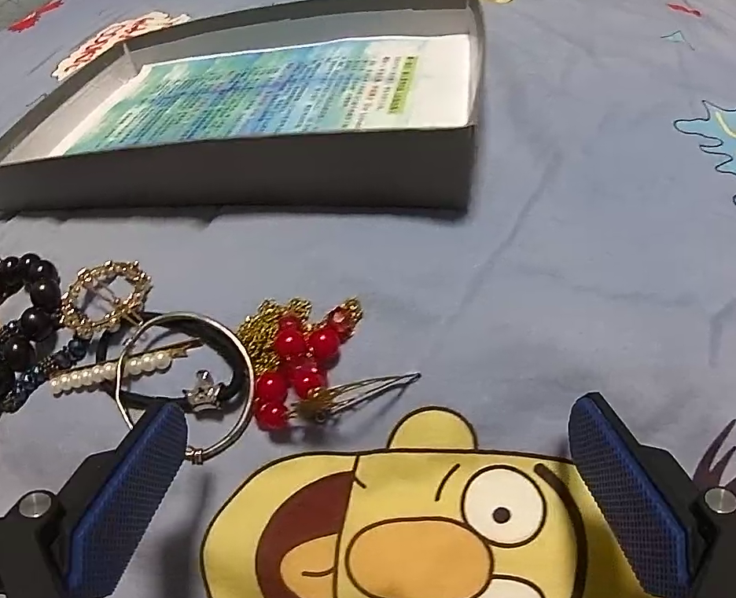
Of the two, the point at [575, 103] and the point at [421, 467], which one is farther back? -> point at [575, 103]
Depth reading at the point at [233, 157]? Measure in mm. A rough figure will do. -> 177
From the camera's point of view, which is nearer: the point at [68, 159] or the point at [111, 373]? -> point at [111, 373]
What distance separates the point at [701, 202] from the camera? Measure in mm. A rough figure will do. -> 173
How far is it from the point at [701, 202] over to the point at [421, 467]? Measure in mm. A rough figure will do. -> 165
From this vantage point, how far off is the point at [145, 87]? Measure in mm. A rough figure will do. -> 322
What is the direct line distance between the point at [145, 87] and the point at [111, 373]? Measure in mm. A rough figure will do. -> 270
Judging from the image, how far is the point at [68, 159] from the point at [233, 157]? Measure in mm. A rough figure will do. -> 92
